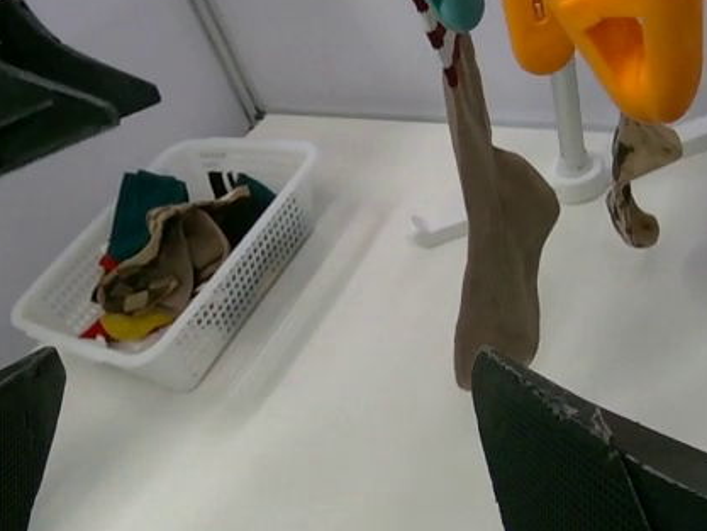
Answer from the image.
est. distance the white basket at (250, 280) to the red-and-white striped cuff at (439, 36) (millimetres) ... 453
nearest to cam (the red-and-white striped cuff at (439, 36)|the point at (244, 162)) ... red-and-white striped cuff at (439, 36)
estimated depth of the white basket at (250, 280) (millimetres) ... 726
